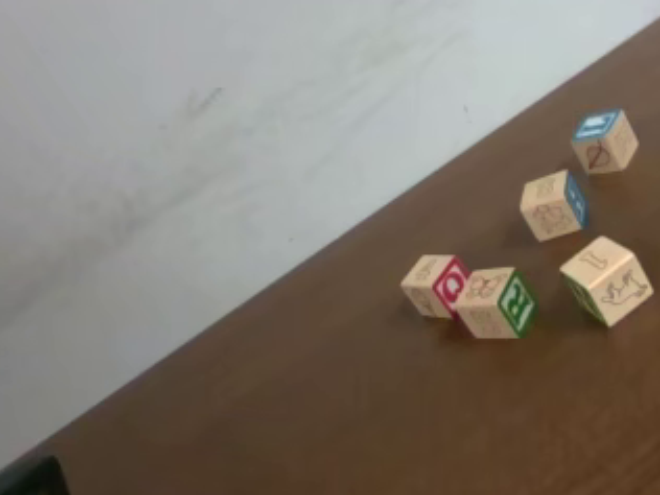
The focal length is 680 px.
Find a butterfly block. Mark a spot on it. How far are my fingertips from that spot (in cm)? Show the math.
Where the fingertips would meet: at (400, 488), depth: about 9.5 cm
Butterfly block: at (602, 270), depth: about 34.3 cm
Forward = object depth - fingertip depth = 34.3 - 9.5 = 24.8 cm
Right of the fingertips: about 9.9 cm
Down from the fingertips: about -2.3 cm
Straight-line distance = sqrt(forward^2 + right^2 + down^2) = sqrt(24.8^2 + 9.9^2 + (-2.3)^2) = 26.8 cm
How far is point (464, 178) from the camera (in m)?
0.590
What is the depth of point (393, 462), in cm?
36.6
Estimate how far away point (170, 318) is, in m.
0.637
